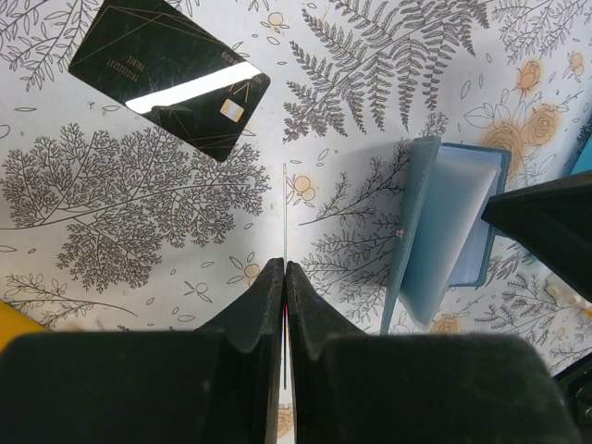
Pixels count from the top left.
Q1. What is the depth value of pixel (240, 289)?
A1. 223 mm

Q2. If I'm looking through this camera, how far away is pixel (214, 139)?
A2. 197 mm

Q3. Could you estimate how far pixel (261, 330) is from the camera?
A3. 78 mm

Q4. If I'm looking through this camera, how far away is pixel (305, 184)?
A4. 220 mm

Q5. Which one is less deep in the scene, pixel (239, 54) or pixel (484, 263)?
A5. pixel (239, 54)

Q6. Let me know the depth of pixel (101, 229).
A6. 191 mm

